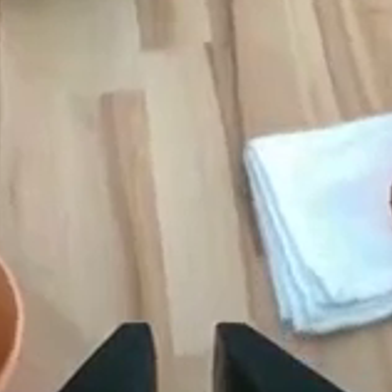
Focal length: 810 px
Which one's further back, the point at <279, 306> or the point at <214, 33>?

the point at <214, 33>

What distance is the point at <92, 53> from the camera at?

around 0.524 m

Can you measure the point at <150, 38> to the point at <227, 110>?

around 0.077 m

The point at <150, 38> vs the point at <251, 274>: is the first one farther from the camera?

yes

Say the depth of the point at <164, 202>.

around 0.463 m

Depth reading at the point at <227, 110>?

around 0.495 m

